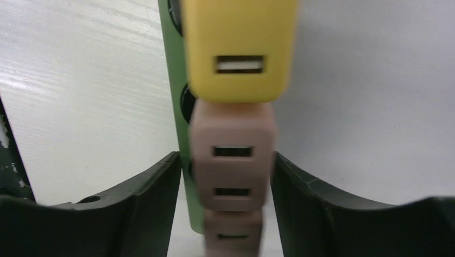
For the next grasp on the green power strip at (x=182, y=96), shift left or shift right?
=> left
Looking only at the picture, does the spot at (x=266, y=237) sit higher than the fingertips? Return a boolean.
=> false
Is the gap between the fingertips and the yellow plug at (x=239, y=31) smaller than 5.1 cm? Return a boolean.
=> false
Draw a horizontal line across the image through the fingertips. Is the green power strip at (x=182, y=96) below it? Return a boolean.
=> false
